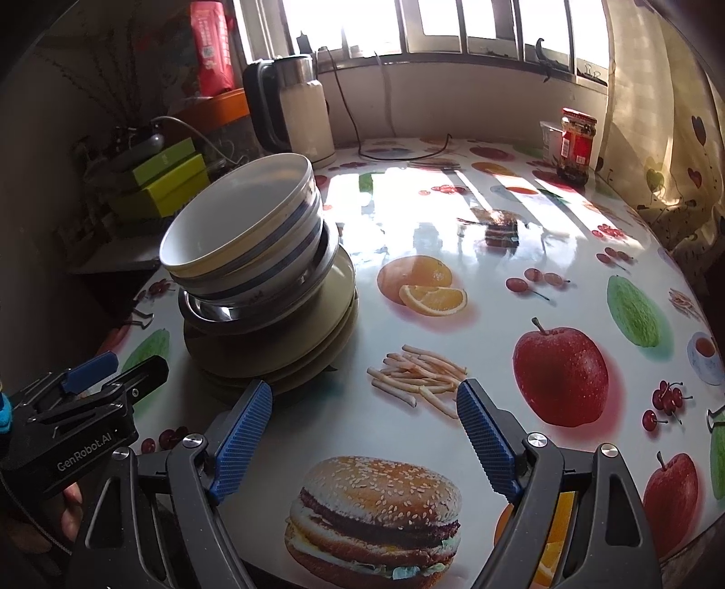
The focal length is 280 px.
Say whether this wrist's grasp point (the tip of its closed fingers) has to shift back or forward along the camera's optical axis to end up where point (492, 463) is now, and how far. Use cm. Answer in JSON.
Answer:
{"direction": "back", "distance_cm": 5.5}

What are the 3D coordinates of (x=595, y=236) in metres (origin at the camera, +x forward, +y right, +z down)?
(0.249, 0.291, -0.089)

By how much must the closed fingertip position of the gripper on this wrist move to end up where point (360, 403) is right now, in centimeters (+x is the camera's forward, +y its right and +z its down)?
(4.1, -0.2, 2.4)

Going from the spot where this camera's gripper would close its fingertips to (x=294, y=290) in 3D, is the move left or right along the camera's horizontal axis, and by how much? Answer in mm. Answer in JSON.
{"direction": "left", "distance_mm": 40}

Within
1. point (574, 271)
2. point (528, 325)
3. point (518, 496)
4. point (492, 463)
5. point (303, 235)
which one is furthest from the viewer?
point (574, 271)

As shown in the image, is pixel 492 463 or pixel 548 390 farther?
pixel 548 390

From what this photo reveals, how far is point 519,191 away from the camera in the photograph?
1.102ft

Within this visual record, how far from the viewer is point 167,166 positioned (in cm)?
40.1

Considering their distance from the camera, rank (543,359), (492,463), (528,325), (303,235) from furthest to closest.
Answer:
(528,325) > (543,359) > (303,235) > (492,463)

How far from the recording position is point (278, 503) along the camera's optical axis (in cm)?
13.0

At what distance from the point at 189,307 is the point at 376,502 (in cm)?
17.2

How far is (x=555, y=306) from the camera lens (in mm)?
194

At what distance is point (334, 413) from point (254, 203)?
0.499ft

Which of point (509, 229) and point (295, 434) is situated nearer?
point (295, 434)

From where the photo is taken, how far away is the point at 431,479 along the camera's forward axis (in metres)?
0.131

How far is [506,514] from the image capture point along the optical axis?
4.18 inches

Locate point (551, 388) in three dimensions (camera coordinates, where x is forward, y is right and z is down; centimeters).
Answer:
(15.1, 12.8, 5.4)

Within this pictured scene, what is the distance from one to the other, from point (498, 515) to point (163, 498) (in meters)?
0.223

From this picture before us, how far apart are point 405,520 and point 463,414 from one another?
0.240 ft

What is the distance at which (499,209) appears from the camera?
30.4 cm

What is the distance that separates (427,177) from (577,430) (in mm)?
383

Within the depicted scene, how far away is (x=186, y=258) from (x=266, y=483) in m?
0.152

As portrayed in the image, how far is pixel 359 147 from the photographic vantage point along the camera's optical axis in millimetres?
551

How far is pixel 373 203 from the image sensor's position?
1.132 feet

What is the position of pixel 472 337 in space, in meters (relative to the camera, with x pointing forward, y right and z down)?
(0.190, 0.080, 0.021)

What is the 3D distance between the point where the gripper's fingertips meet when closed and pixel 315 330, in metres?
0.058

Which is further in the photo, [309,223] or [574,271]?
[574,271]
